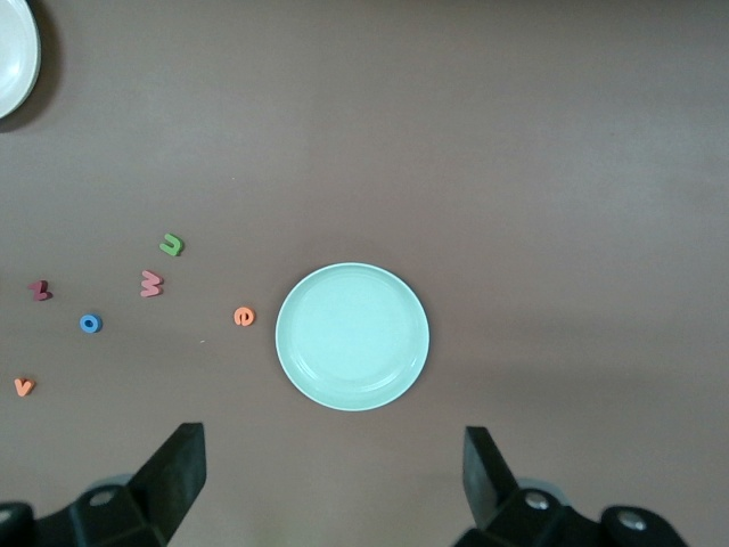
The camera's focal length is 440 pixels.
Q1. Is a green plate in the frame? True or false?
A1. True

